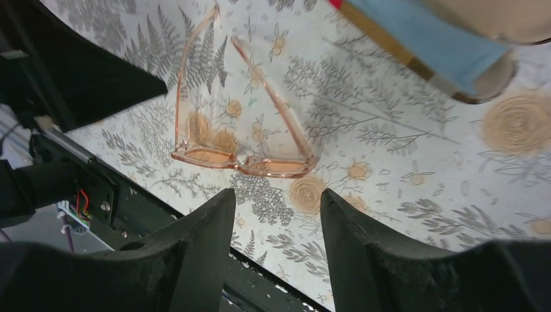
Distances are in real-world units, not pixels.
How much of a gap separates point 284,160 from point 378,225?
191mm

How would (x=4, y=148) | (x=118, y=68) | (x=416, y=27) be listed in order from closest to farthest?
(x=416, y=27) < (x=118, y=68) < (x=4, y=148)

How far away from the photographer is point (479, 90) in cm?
19.9

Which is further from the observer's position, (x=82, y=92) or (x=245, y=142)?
(x=245, y=142)

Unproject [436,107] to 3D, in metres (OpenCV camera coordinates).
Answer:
(0.122, -0.040, 0.216)

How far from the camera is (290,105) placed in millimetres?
266

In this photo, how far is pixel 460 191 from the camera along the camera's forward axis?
22.1 cm

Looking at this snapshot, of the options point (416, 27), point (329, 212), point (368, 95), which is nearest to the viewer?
point (329, 212)

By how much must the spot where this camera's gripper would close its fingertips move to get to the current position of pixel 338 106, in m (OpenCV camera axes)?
(0.054, -0.064, 0.097)

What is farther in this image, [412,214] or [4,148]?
[4,148]

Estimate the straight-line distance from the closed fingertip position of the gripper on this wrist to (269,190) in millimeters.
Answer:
147

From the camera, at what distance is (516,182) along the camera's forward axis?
204 mm

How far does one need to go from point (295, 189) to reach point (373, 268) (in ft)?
0.71

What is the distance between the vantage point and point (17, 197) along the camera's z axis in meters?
0.34

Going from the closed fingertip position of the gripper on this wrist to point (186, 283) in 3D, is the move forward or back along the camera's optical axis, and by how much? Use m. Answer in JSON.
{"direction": "back", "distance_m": 0.076}

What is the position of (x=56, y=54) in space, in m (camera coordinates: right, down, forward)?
(-0.142, -0.067, 0.177)

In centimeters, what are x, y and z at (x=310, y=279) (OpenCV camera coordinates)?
(3.5, 12.7, 29.7)

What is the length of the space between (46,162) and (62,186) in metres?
0.04

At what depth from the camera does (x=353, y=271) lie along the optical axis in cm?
8.3

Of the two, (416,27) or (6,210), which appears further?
(6,210)

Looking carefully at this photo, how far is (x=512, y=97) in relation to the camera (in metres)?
0.20

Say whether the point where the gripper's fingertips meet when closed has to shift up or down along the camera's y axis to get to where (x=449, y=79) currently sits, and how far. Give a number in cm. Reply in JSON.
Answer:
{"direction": "up", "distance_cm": 6.7}

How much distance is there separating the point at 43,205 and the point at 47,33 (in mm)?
319

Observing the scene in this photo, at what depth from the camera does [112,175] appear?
0.40 meters

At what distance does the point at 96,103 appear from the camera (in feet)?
0.66

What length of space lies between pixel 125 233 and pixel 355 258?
41.8cm

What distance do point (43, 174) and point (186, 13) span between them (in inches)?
11.90
